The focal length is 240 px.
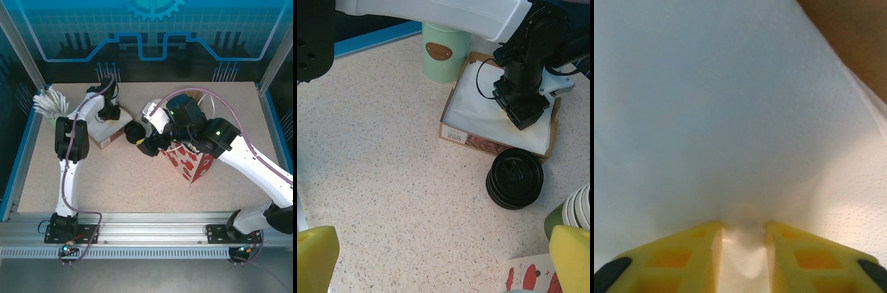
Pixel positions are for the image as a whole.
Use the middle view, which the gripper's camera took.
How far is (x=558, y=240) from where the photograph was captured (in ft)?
0.289

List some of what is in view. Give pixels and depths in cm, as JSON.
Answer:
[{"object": "mint-green holder", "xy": [442, 52], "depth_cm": 49.3}, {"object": "shallow cardboard box", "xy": [454, 132], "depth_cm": 45.9}]

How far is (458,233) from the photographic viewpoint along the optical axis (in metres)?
0.405

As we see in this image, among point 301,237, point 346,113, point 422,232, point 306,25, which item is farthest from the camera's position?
point 346,113

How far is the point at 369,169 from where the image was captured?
17.80 inches

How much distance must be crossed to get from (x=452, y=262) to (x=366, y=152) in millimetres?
258

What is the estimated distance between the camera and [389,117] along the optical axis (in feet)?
1.682

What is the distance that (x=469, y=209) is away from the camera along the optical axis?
0.427m

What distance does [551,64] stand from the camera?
13.19 inches

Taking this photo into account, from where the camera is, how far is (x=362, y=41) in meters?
0.642

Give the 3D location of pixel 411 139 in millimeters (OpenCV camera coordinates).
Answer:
(-66, -14, 489)

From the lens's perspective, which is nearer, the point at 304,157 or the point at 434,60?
the point at 304,157

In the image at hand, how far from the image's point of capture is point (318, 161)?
17.86 inches

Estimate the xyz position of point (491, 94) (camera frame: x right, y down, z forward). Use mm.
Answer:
(105, -115, 529)

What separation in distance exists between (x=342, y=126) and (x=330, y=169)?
0.100 metres

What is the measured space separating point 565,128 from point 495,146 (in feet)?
0.625

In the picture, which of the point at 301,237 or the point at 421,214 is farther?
the point at 421,214

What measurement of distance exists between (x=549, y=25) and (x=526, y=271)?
295mm
